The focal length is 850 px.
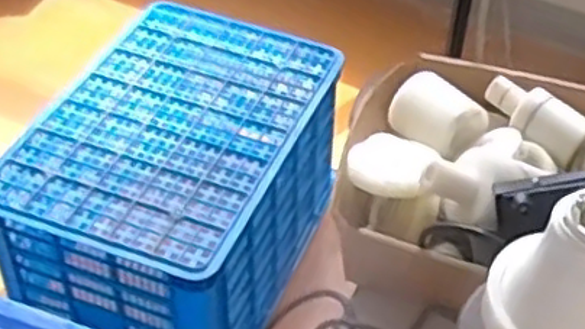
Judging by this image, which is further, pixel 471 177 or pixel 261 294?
pixel 261 294

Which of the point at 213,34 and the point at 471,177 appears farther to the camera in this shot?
the point at 213,34

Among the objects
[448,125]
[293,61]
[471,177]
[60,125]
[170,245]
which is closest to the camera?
[471,177]

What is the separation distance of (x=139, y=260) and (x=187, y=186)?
15.8cm

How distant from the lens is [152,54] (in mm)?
1630

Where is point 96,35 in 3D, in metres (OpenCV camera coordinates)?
(-0.477, -0.317, 2.122)

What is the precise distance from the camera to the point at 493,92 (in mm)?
708

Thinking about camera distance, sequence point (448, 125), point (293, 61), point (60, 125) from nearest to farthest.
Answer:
point (448, 125)
point (60, 125)
point (293, 61)

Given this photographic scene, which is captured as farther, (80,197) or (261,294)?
(261,294)

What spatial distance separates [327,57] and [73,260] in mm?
603

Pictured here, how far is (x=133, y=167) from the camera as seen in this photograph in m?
1.431

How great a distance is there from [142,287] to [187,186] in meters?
0.174

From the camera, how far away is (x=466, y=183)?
0.577 m

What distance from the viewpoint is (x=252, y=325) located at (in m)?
1.575

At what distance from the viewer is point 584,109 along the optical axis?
0.702m

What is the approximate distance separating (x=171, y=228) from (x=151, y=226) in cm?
3.0

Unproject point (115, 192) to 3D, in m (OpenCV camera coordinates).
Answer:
(-0.281, 0.043, 1.398)

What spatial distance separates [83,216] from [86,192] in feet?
0.181

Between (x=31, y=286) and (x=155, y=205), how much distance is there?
0.296 m

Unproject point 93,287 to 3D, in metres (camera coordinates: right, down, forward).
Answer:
(-0.318, 0.197, 1.420)

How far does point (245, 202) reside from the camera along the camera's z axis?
1369 millimetres

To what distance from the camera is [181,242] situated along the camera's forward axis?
4.293ft

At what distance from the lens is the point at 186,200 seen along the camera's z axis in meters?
1.380
